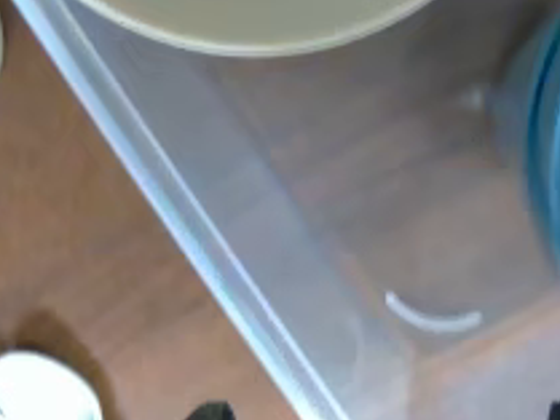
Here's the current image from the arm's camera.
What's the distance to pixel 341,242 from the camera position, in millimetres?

~347 mm

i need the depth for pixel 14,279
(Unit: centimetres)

~37.3 cm

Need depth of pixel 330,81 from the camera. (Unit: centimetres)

~33.3 cm

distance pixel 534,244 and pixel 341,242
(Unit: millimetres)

~76 mm

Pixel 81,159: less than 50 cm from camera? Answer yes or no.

yes

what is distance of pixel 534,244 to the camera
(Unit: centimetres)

~33.5 cm

